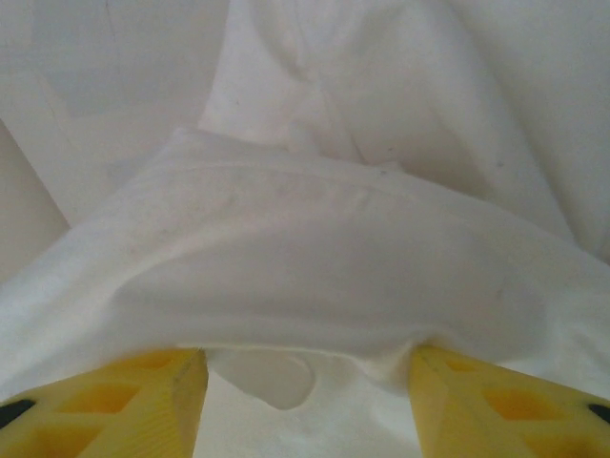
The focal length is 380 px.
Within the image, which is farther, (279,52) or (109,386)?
(279,52)

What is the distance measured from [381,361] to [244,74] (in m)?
0.159

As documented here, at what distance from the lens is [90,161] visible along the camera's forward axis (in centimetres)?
44.3

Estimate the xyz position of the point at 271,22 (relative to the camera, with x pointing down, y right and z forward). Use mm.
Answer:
(-98, -15, 176)

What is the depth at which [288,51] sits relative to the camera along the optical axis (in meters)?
0.177

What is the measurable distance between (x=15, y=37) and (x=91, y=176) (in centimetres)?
17.2

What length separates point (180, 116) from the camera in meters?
0.299

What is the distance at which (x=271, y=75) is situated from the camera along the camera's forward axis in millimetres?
183

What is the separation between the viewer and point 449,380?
7.3 cm

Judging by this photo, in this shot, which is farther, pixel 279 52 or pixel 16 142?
pixel 16 142

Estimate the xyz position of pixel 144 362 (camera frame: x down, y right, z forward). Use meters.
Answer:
(0.028, -0.034, 0.080)

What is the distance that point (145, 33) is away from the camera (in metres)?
0.283

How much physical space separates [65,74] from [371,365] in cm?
44.5

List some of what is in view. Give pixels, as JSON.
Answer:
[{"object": "t-shirt", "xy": [315, 248]}]

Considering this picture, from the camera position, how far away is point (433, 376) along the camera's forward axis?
7.9cm

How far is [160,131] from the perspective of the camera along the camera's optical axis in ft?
1.066

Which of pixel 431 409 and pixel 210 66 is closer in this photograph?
pixel 431 409

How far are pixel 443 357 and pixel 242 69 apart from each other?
16.8cm
